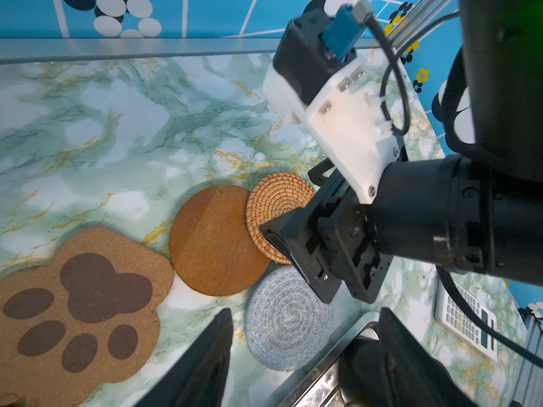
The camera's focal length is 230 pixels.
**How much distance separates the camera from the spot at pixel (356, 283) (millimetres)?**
131 millimetres

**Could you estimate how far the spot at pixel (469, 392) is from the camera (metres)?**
0.361 metres

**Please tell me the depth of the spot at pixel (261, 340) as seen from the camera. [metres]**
0.261 metres

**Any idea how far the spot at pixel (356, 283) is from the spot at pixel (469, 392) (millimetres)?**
447 millimetres

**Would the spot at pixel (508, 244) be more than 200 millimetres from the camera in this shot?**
no

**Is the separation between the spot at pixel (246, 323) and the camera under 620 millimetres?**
yes

